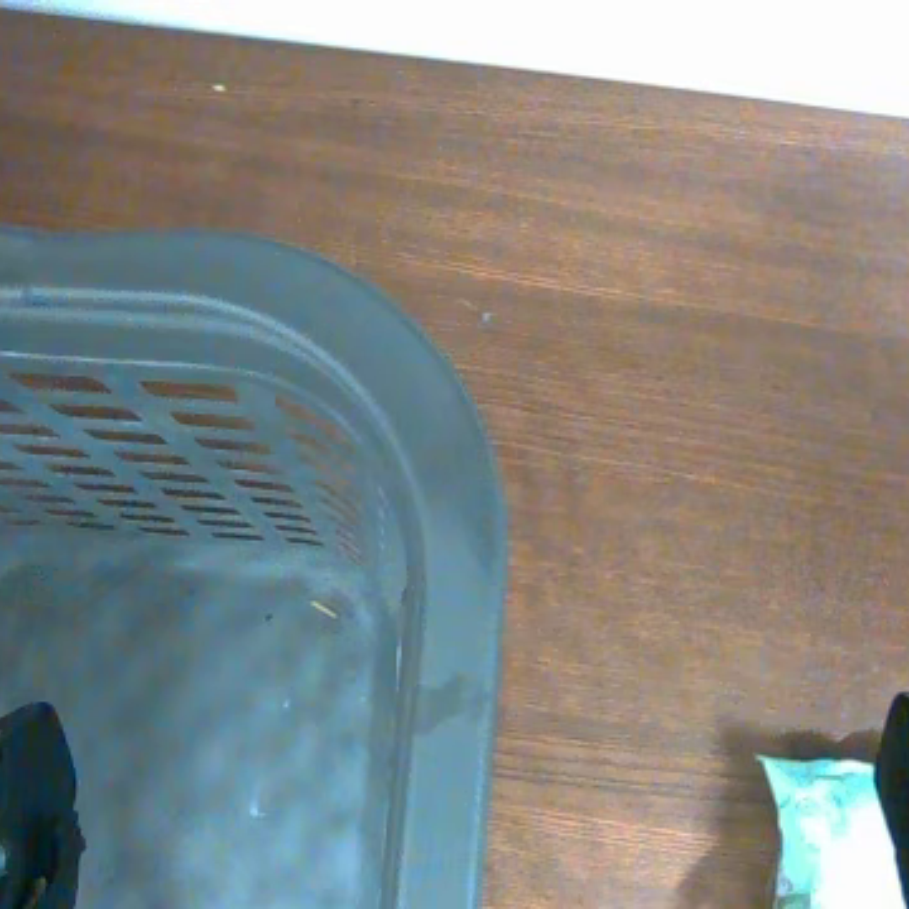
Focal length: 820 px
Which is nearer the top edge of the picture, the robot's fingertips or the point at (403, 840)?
The robot's fingertips are closer to the top edge than the point at (403, 840).
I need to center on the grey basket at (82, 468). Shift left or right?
Easy: left.
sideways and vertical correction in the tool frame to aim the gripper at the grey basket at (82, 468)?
The gripper should go 15.0 centimeters left and 6.7 centimeters down.
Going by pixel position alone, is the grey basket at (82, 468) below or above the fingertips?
In the image, the grey basket at (82, 468) is above the fingertips.
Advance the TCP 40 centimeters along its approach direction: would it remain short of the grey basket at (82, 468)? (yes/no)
no
